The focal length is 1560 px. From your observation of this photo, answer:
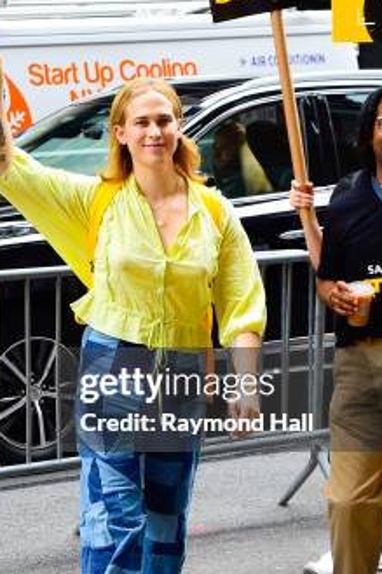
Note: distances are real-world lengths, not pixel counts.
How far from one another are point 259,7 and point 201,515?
2313mm

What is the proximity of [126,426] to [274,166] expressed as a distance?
3.96 m

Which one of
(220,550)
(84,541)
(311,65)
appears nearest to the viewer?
(84,541)

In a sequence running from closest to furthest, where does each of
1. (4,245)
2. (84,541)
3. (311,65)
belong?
(84,541) → (4,245) → (311,65)

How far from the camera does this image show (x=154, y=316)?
15.1ft

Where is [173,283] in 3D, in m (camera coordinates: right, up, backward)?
(-0.05, 0.01, -4.62)

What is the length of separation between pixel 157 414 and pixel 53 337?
8.61 ft

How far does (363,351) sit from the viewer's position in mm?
5064

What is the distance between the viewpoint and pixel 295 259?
6522 millimetres

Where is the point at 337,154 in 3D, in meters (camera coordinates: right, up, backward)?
(0.80, 0.72, -8.52)

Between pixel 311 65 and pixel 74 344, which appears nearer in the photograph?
pixel 74 344

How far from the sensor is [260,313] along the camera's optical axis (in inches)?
189

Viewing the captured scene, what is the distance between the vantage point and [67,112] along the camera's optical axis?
28.3ft

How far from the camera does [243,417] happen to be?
4.78 metres

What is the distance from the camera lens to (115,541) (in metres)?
4.53

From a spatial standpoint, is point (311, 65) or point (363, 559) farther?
point (311, 65)

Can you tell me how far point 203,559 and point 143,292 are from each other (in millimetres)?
1947

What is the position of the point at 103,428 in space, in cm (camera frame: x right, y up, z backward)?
(-26, -42, -463)

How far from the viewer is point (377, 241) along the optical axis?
5063 mm

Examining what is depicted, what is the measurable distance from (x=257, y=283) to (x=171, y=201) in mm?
373

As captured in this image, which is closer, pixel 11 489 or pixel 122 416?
pixel 122 416

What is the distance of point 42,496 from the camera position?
7.05 meters

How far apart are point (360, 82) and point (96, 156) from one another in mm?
1560
